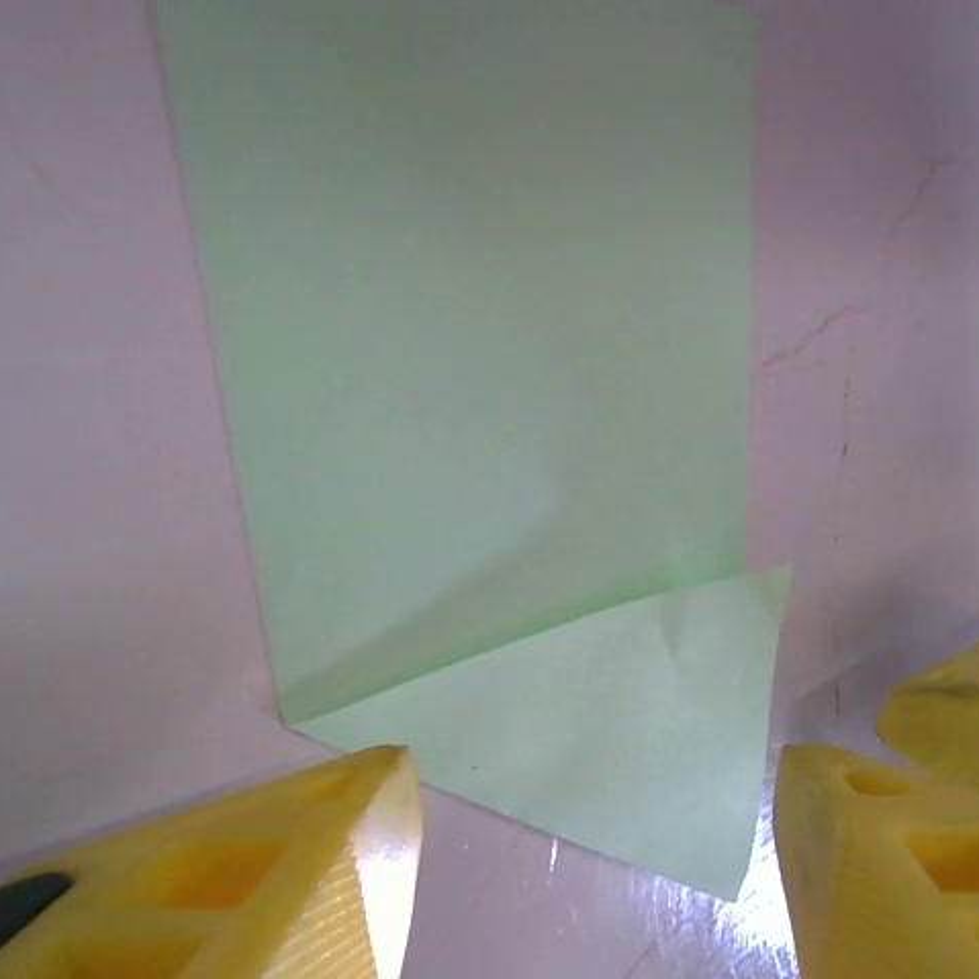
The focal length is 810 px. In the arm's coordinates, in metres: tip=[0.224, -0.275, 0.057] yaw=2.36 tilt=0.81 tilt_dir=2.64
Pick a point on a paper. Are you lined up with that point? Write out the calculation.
Paper: at (471, 211)
Going straight down, the gripper lands at: (401, 670)
Error right in the image ≈ 0.015 m
Error up in the image ≈ 0.067 m
Image right, in the arm's axes = (cos(yaw), sin(yaw)) = (cos(2.36), sin(2.36)) = (-0.710, 0.704)
Image up, in the arm's axes = (-sin(yaw), cos(yaw)) = (-0.704, -0.710)
Move = error right × image right + error up × image up = 0.015 × (-0.710, 0.704) + 0.067 × (-0.704, -0.710) = (-0.058, -0.037) m
New position = tip + move = (0.224, -0.275) + (-0.058, -0.037) = (0.166, -0.312) m
Length of the move = √((-0.058)² + (-0.037)²) = 0.069 m
Lined up (within 0.02 m)? 0.069 ≥ 0.02, so no
